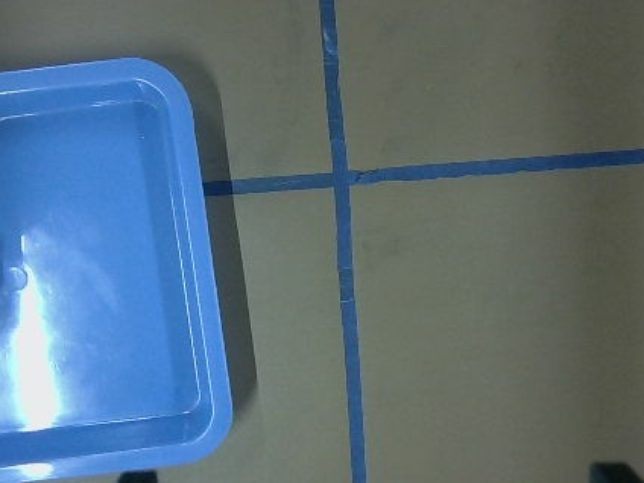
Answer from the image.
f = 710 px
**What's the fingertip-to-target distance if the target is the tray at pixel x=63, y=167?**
14.9in

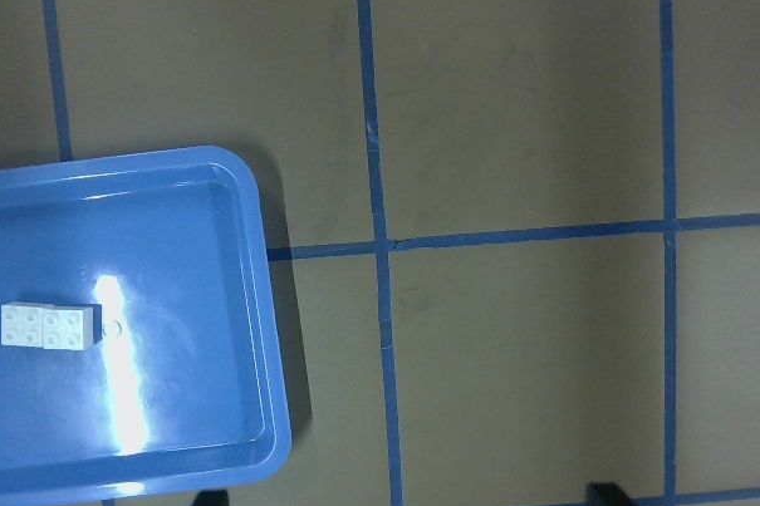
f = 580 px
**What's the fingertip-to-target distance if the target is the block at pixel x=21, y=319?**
16.3in

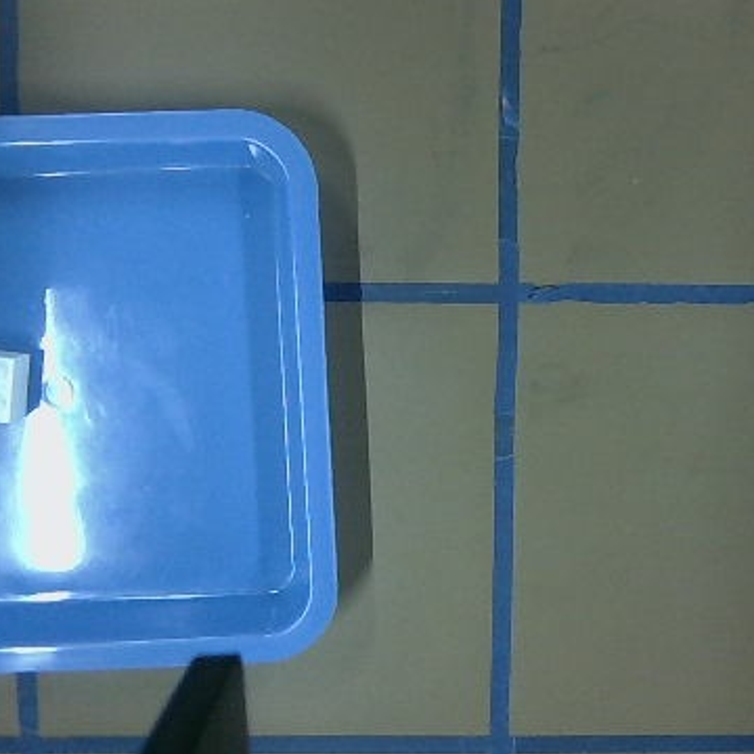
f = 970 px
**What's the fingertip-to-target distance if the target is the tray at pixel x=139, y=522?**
15.2in

